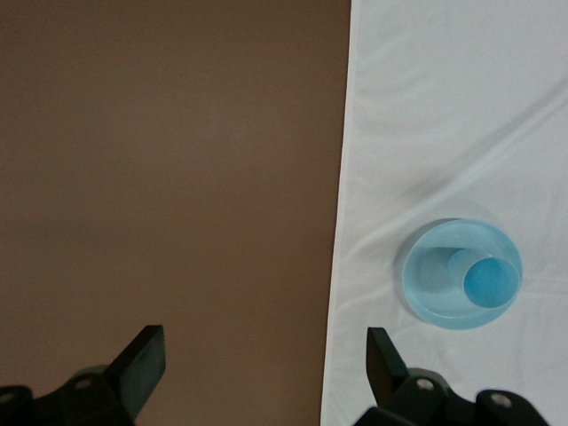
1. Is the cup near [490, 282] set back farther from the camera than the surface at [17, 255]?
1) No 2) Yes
1
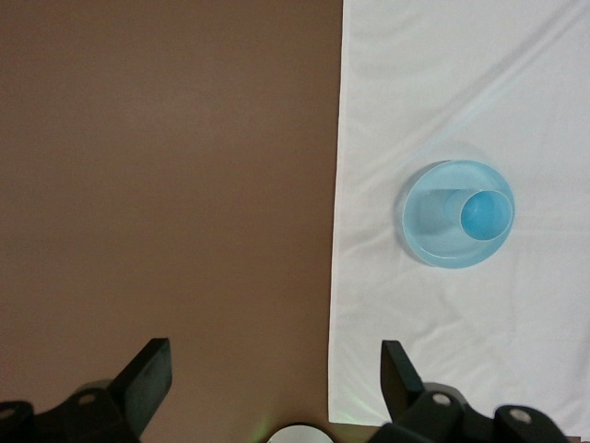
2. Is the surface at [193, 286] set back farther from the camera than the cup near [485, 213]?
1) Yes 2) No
1
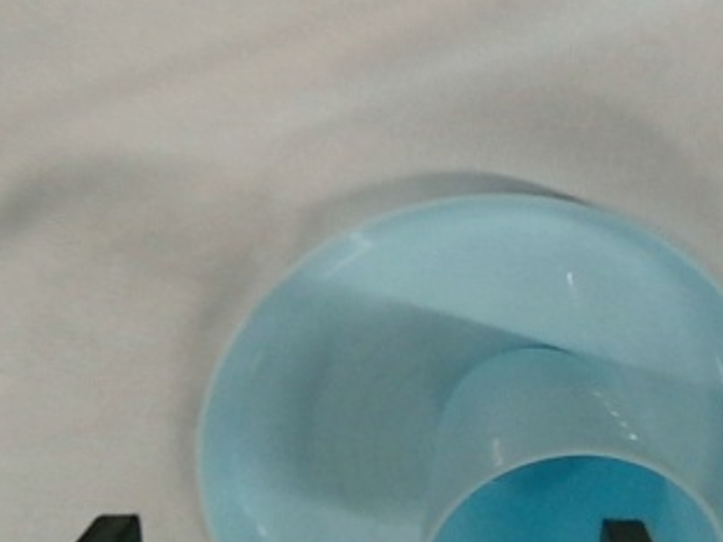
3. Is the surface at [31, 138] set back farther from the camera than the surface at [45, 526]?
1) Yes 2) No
2
